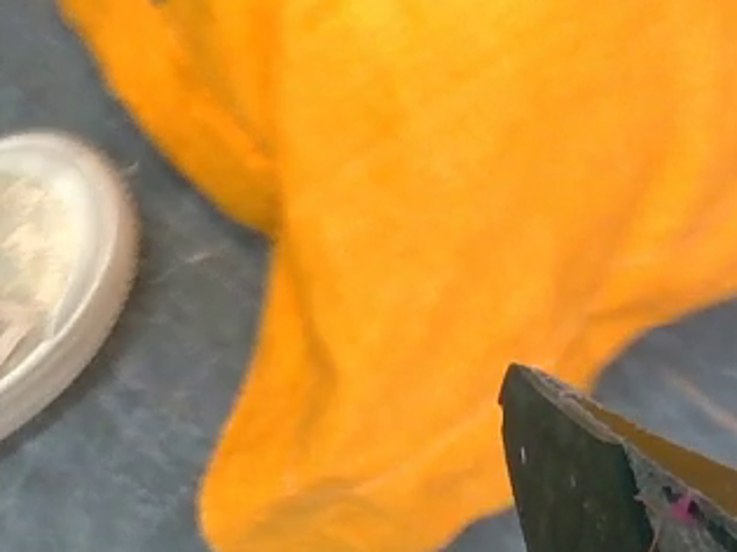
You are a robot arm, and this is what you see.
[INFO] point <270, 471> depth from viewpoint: 330 millimeters
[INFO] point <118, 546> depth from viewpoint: 356 millimeters
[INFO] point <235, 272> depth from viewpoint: 412 millimeters
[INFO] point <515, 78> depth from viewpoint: 315 millimeters
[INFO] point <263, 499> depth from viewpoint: 331 millimeters
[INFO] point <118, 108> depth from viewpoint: 419 millimeters
